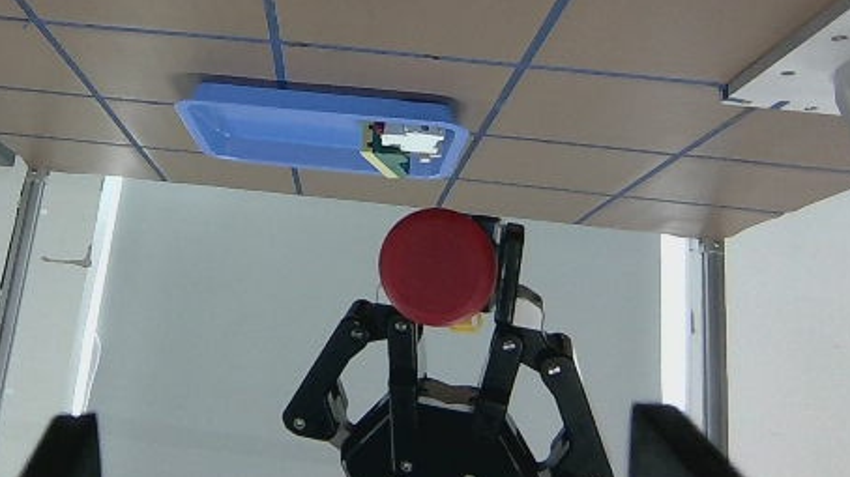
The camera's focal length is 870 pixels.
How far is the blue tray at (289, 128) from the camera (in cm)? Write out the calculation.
True size: about 32.9 cm
Opposite edges: (183, 116), (464, 144)
Size in the image = sqrt((464 - 183)^2 + (144 - 116)^2) = 282 px
Distance from the camera = focal length * true size / size in the image = 870 * 32.9 / 282 = 101.5 cm
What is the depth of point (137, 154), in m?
1.359
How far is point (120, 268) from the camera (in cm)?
260.8
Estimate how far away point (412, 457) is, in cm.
36.0
